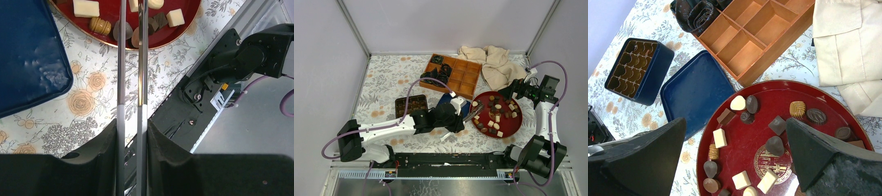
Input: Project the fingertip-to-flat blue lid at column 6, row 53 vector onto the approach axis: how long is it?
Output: 11.4 cm from the fingertips.
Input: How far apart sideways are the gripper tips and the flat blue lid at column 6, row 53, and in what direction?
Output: Approximately 16.9 cm left.
